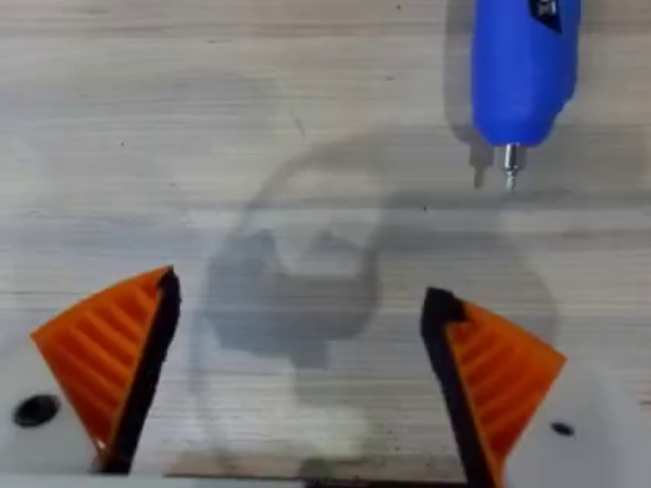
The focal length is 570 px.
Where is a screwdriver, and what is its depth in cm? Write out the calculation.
Location: (521, 61)
Edges: (471, 89), (575, 89)
Apparent span = 575 - 471 = 104 px
True span: about 4.5 cm
Distance = focal length * true span / apparent span = 570 * 4.5 / 104 = 24.7 cm
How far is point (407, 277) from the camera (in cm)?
30.9
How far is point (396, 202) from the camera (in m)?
0.30
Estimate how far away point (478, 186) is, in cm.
30.0
